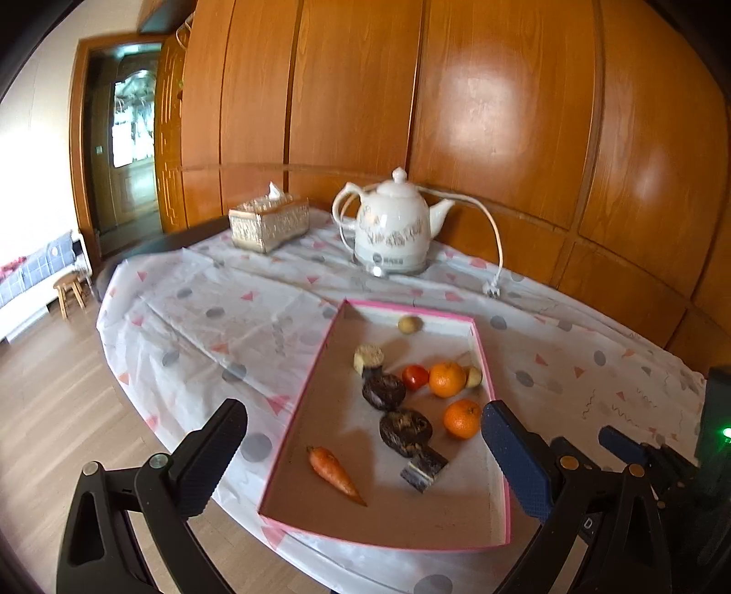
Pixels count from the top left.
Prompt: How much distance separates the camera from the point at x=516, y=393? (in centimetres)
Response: The depth is 29.6 cm.

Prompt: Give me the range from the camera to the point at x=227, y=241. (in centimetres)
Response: Its depth is about 61.6 cm.

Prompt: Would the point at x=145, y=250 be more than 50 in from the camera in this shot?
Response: no

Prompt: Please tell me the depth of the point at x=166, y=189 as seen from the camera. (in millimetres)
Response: Depth: 1736 mm.

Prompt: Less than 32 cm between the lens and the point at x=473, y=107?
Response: no

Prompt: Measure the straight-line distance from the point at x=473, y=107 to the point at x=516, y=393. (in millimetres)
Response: Close to 526 mm.

